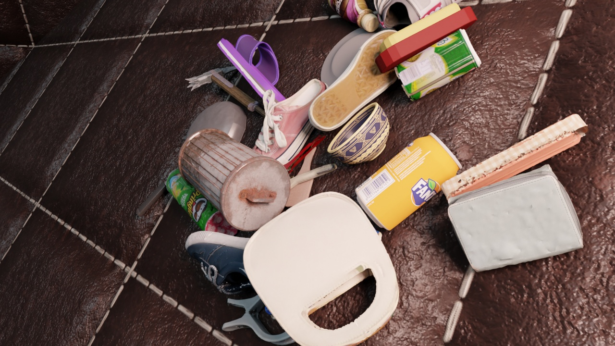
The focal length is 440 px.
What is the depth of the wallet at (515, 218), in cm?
53.0
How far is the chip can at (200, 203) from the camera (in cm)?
90.6
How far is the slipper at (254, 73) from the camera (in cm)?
98.6
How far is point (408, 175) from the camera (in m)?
0.601
